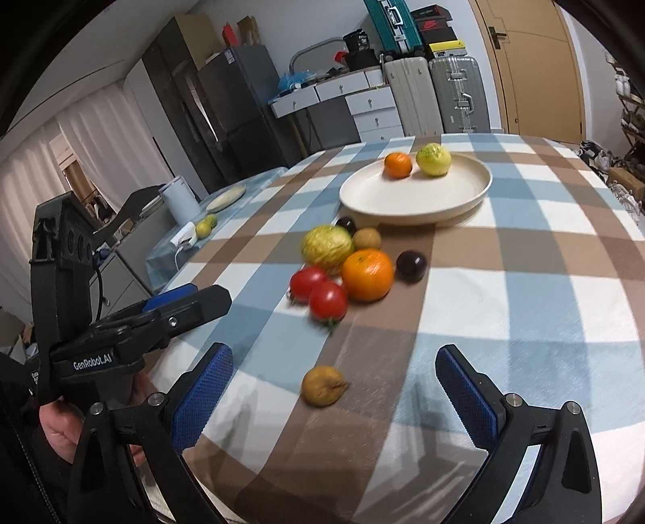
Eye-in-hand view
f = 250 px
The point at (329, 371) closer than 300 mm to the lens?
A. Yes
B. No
A.
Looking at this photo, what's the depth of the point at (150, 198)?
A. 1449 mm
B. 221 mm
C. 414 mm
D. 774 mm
A.
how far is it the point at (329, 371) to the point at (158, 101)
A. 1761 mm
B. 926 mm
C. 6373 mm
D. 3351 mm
D.
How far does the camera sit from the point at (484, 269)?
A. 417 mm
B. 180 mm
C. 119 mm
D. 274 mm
B.
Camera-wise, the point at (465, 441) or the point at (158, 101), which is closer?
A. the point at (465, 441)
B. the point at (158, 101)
A.
